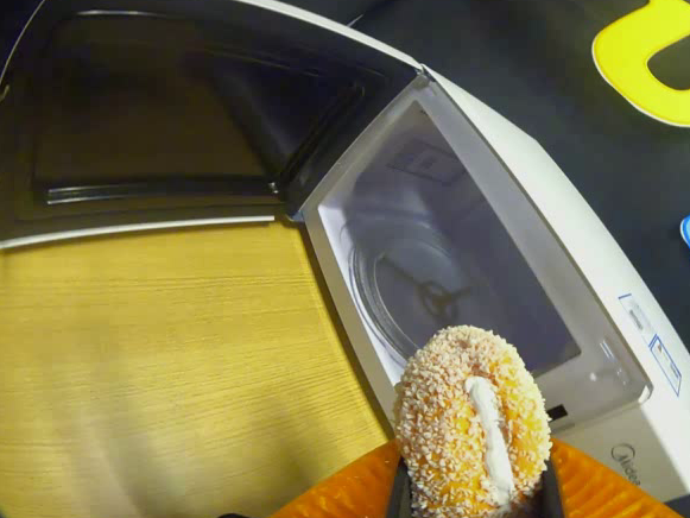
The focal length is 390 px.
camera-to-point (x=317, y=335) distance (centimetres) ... 36.3
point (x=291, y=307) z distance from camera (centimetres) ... 36.9
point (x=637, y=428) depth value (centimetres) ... 13.0
